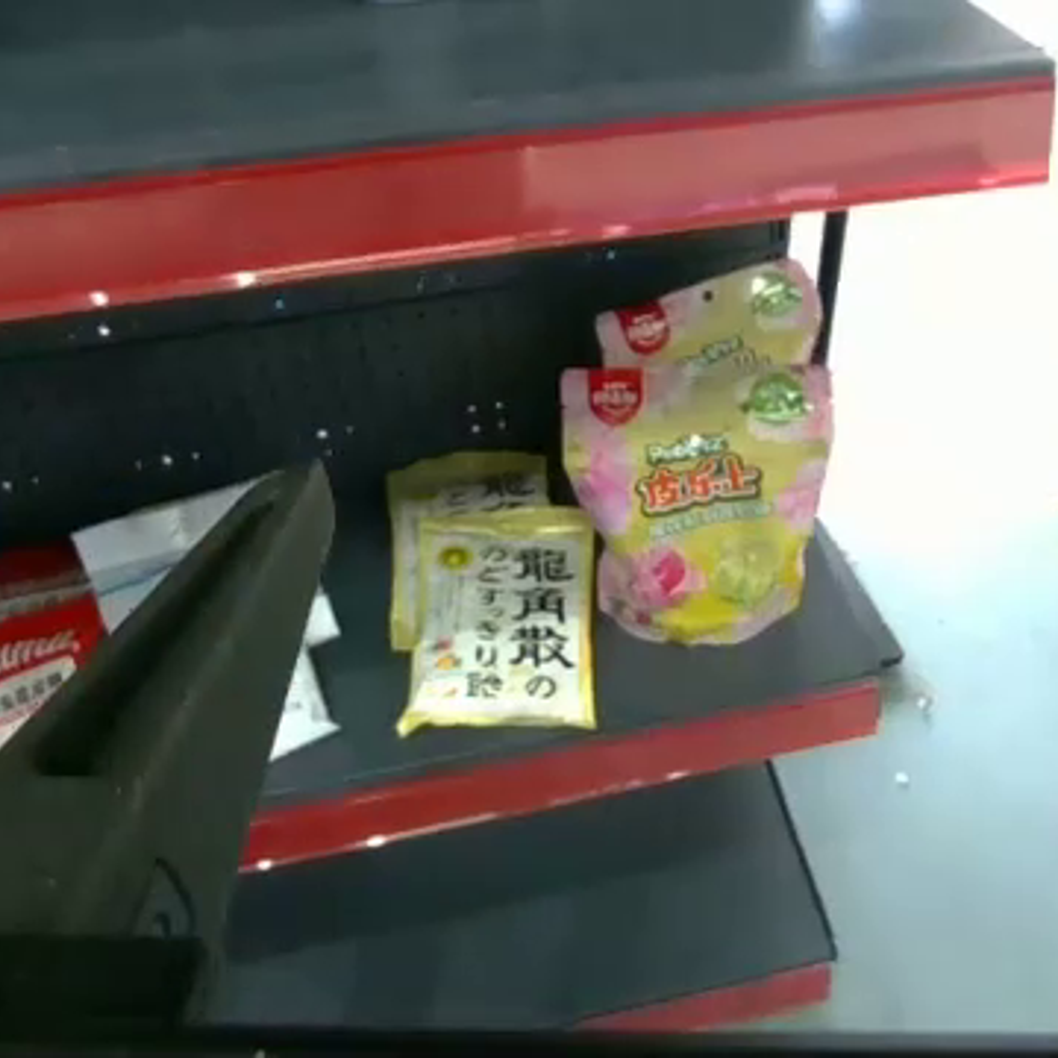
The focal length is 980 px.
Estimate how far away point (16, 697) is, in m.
0.64
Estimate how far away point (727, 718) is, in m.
0.68
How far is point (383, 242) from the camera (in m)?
0.34
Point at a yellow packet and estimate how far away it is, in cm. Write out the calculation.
Pixel: (504, 645)
Opposite edges: (422, 622), (590, 619)
Apparent size = √((590 - 422)² + (622 - 619)²) = 168 px
Physical size ≈ 11.9 cm
Depth = focal length · physical size / apparent size = 980 · 11.9 / 168 = 69.4 cm
